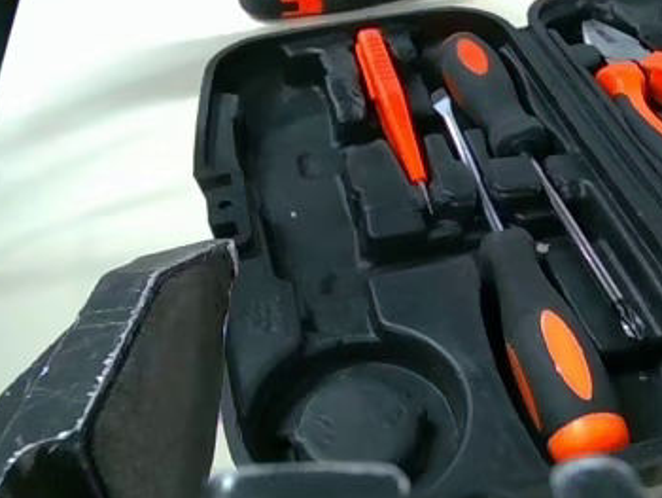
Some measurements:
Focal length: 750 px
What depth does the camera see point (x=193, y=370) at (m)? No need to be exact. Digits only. 0.08
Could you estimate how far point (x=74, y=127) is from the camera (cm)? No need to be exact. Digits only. 35
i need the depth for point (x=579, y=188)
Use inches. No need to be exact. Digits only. 10
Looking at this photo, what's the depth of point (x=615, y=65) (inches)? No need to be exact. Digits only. 12
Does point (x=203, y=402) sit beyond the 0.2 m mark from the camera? nope
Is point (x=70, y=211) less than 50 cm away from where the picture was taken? yep
